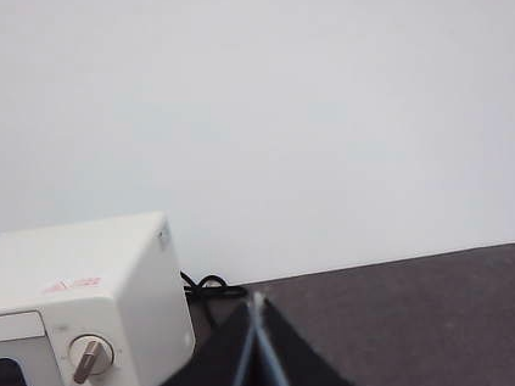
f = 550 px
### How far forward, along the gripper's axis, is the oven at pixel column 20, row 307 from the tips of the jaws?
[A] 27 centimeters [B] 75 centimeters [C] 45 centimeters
A

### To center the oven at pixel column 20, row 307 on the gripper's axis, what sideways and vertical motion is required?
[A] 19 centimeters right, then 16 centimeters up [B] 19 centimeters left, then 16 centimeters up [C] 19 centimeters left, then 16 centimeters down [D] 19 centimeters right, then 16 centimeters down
C

